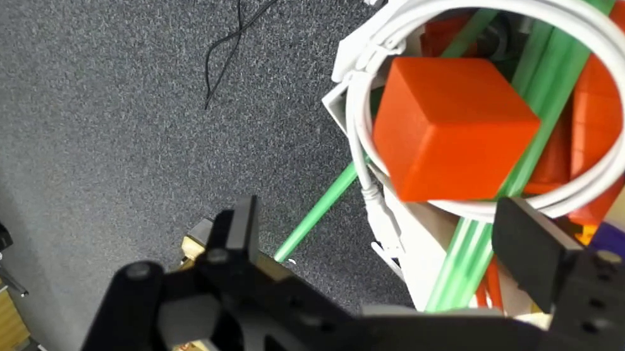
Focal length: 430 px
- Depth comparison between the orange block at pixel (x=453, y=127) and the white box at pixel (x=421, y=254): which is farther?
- The white box, it's more distant.
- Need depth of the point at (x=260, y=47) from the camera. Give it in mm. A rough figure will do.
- Depth: 1307 mm.
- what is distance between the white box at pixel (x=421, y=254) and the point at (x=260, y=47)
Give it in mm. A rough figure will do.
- 1136 mm or so.
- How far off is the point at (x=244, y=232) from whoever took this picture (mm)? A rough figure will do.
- I'd say 129 mm.
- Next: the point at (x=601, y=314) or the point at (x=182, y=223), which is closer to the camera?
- Should be the point at (x=601, y=314).
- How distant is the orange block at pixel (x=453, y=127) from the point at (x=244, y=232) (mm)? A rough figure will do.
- Straight line: 97 mm.
